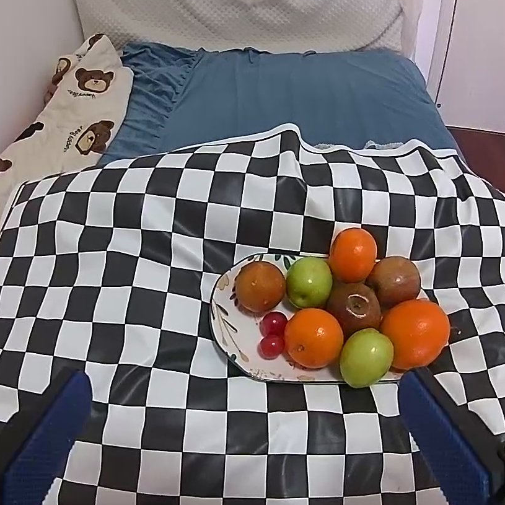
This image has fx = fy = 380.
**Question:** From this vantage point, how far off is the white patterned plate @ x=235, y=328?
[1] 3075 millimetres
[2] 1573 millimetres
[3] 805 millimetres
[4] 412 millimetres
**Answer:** [4]

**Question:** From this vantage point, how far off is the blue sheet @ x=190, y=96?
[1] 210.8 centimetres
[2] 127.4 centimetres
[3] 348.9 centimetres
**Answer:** [2]

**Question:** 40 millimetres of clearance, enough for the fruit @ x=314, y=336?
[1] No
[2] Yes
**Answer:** [1]

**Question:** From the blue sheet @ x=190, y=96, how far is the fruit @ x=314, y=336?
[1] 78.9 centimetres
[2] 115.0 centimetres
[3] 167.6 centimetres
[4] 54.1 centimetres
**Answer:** [2]

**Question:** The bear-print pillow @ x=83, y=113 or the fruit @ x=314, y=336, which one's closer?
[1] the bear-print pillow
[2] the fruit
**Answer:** [2]

